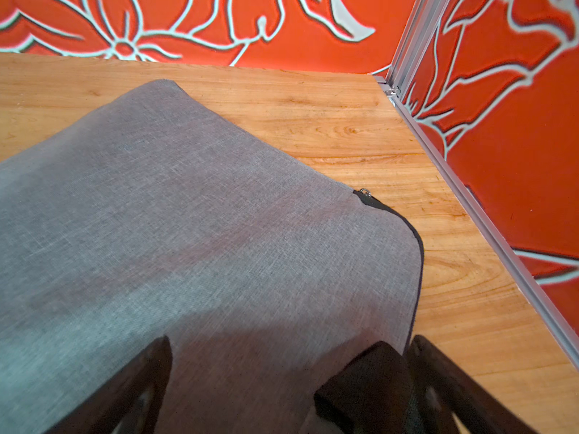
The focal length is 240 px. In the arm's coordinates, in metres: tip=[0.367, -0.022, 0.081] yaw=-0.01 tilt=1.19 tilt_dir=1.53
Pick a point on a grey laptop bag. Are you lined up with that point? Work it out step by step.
Grey laptop bag: at (151, 226)
Going straight down, the gripper lands at: (282, 386)
Gap right in the picture ~ -0.084 m
Gap up in the picture ~ 0.064 m
Picture right, in the arm's axes = (cos(yaw), sin(yaw)) = (cos(-0.01), sin(-0.01)) = (1.000, -0.010)
Picture up, in the arm's axes = (-sin(yaw), cos(yaw)) = (0.010, 1.000)
Move = gap right * picture right + gap up * picture up = -0.084 * (1.000, -0.010) + 0.064 * (0.010, 1.000) = (-0.083, 0.065) m
Goal = tip + move = (0.367, -0.022) + (-0.083, 0.065) = (0.284, 0.043) m
Distance to move = sqrt((-0.083)**2 + 0.065**2) = 0.105 m
Lined up (within 0.02 m)? 0.105 >= 0.02, so no
